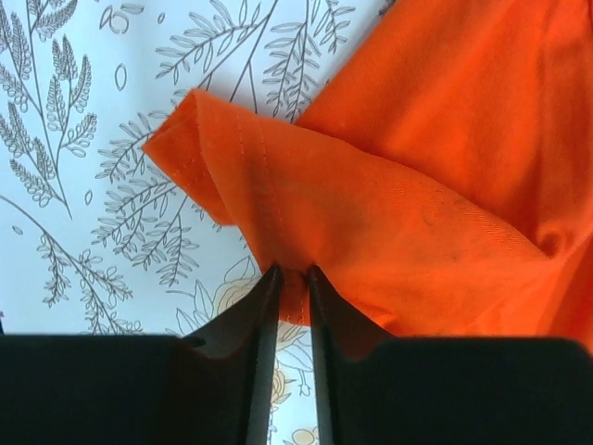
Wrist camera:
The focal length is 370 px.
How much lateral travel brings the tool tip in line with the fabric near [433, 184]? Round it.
Right: 0.05 m.

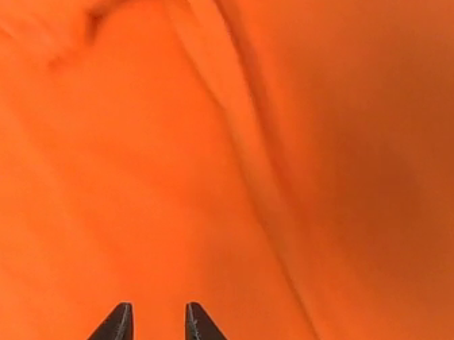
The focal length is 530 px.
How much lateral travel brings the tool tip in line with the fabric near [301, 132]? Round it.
Right: 0.05 m.

